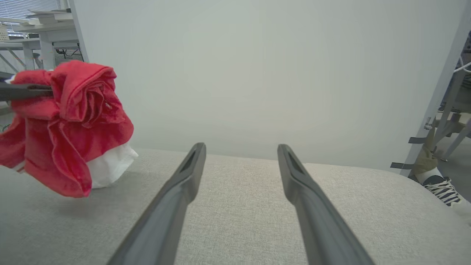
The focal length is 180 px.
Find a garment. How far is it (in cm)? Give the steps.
Pixel: (74, 125)
Opposite edges: (55, 68), (74, 197)
Size in pixels = √((74 - 55)² + (197 - 68)²) = 130 px
Physical size ≈ 17.2 cm
Distance from the camera = focal length × physical size / size in pixels = 180 × 17.2 / 130 = 23.8 cm
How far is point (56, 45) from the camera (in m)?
0.942
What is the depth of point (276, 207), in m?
0.302
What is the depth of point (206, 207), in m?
0.299
